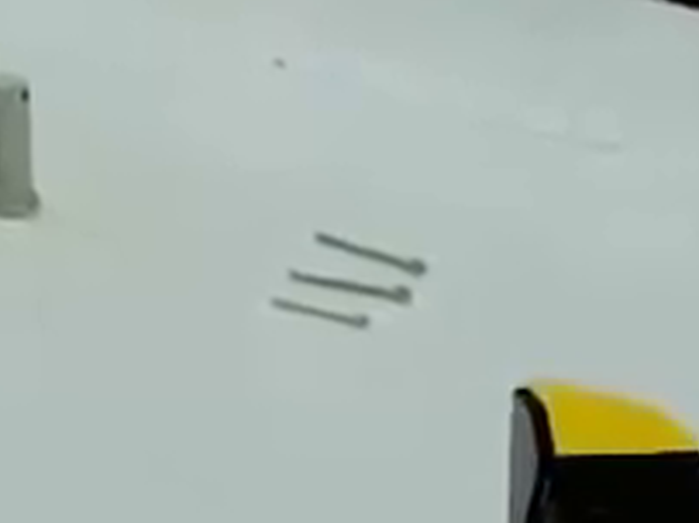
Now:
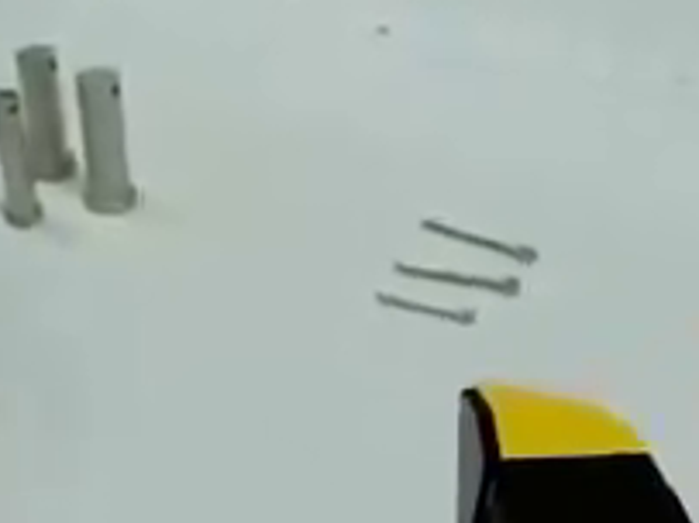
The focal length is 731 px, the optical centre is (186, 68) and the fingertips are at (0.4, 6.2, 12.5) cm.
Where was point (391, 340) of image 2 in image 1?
[290, 343]
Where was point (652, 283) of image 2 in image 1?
[541, 296]
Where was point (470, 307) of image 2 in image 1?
[364, 313]
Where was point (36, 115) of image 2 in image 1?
out of view
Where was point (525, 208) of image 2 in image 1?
[417, 225]
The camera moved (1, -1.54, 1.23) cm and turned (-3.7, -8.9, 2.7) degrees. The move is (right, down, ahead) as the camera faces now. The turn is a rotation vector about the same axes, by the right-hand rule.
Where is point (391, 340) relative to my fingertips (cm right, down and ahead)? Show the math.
In image 1: (290, 343)
Lens distortion: too large to triangulate
Estimated depth ≈ 24.8 cm
Right of the camera ≈ 7.5 cm
Down from the camera ≈ 10.0 cm
From the fingertips = (right, down, depth) - fingertips = (7.5, 10.0, 24.8) - (0.4, 6.2, 12.5) = (7.1, 3.8, 12.3) cm
Between the fingers? no
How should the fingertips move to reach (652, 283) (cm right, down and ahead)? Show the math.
In image 1: (541, 296)
Lens distortion: too large to triangulate
Estimated depth ≈ 25.6 cm
Right of the camera ≈ 19.9 cm
Down from the camera ≈ 9.2 cm
From the fingertips = (right, down, depth) - fingertips = (19.9, 9.2, 25.6) - (0.4, 6.2, 12.5) = (19.5, 3.0, 13.1) cm
Between the fingers? no
